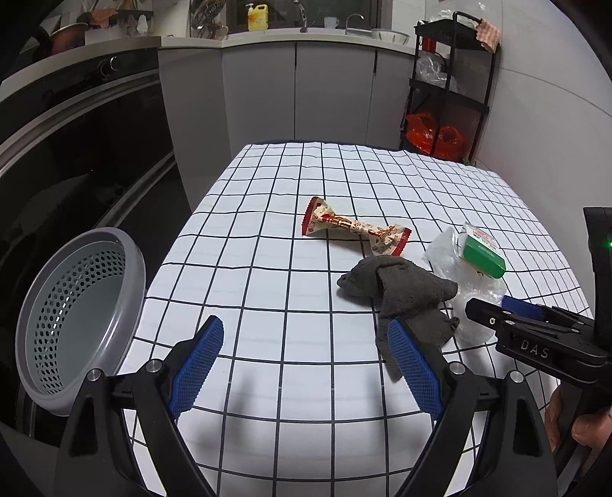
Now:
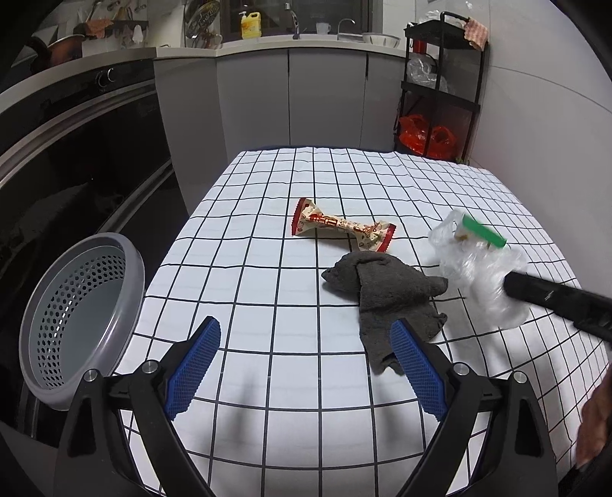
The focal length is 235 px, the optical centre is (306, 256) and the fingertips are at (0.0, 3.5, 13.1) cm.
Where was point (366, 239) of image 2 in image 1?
[380, 242]
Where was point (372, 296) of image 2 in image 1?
[394, 302]
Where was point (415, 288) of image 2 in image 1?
[432, 292]
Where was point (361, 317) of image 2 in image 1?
[379, 324]
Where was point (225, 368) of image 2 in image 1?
[232, 377]
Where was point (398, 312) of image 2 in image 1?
[414, 318]
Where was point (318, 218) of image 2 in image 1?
[331, 218]
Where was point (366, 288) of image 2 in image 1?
[389, 293]
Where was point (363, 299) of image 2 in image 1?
[386, 304]
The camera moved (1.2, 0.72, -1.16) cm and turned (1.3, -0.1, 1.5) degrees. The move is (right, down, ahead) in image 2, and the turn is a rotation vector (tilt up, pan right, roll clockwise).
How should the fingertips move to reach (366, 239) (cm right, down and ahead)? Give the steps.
Match in image 1: (380, 242)
Lens distortion: too large to triangulate
Depth ~ 24.3 cm
Right of the camera ~ 6.4 cm
Down from the camera ~ -1.8 cm
Offset = (right, down, depth) - fingertips = (6.4, -1.8, 24.3) - (0.0, 3.5, 13.1) = (6.4, -5.3, 11.2) cm
Is that point where the fingertips would close? no
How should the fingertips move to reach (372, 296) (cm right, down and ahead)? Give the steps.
Match in image 1: (394, 302)
Lens distortion: too large to triangulate
Depth ~ 18.2 cm
Right of the camera ~ 5.3 cm
Down from the camera ~ 3.3 cm
Offset = (right, down, depth) - fingertips = (5.3, 3.3, 18.2) - (0.0, 3.5, 13.1) = (5.3, -0.2, 5.1) cm
Is that point where the fingertips would close? no
